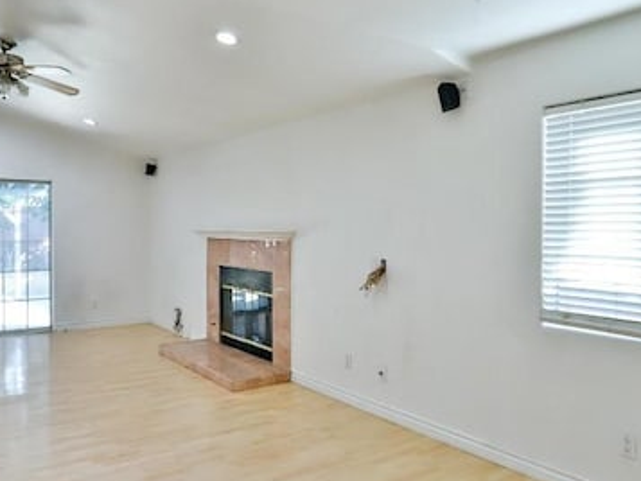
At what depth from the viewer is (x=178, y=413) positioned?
391 cm

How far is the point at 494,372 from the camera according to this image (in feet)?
10.6

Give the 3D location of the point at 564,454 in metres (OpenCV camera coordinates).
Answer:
(1.28, 1.13, 2.91)

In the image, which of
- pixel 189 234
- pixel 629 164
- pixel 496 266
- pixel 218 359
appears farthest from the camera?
pixel 189 234

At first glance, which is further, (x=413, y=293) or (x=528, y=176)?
(x=413, y=293)

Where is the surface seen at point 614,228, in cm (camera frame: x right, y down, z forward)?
(144, -6, 273)

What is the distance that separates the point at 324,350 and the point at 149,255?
410 centimetres

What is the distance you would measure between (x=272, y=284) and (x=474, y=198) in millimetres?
2379

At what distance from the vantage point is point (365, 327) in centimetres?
414

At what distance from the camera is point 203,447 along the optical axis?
3310 mm

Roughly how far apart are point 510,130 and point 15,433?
3.68 metres

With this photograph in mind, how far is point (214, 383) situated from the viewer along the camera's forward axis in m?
4.70

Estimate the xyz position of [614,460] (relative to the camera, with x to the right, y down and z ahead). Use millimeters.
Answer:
(1435, 1079, 2716)

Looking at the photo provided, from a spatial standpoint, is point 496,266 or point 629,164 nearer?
point 629,164

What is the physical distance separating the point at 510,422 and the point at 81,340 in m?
5.22

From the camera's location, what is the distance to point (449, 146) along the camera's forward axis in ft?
11.4

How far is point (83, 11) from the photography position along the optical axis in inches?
125

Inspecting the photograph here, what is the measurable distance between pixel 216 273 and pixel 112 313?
2.34 meters

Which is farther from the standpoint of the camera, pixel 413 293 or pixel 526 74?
pixel 413 293

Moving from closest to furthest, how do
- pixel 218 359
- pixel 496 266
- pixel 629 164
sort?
pixel 629 164 → pixel 496 266 → pixel 218 359

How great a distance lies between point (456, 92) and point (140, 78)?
8.15 feet

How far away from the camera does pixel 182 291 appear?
6.81 m

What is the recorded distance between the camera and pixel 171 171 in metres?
7.09
